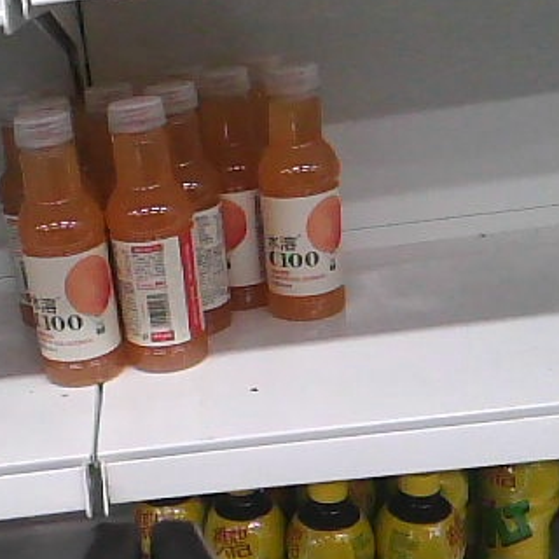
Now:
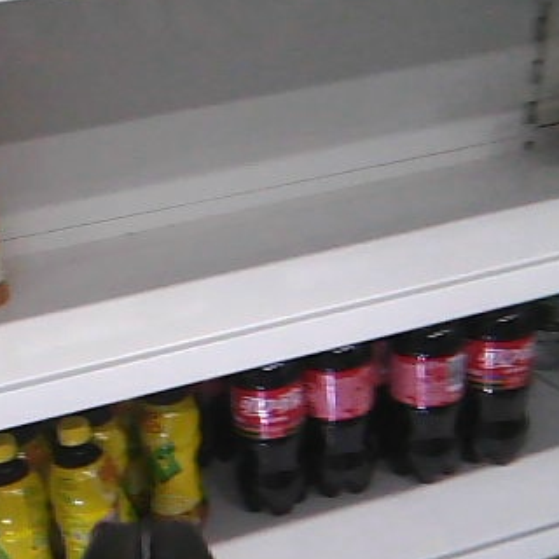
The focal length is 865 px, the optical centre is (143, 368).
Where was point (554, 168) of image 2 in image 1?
out of view
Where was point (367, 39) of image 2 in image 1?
out of view
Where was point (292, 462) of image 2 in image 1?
out of view
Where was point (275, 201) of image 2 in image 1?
out of view
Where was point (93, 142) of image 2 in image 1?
[460, 121]
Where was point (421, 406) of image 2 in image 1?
out of view
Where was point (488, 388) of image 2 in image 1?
out of view
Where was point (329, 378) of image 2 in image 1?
out of view
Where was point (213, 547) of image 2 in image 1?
out of view
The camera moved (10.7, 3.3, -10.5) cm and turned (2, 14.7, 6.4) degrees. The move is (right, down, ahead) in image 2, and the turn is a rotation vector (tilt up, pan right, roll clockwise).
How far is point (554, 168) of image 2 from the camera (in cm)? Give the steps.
Match in image 1: out of view, so can't triangulate
Depth by eye ≈ 99.7 cm
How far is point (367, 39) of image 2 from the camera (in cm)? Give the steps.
Match in image 1: out of view, so can't triangulate
Depth by eye ≈ 98.7 cm
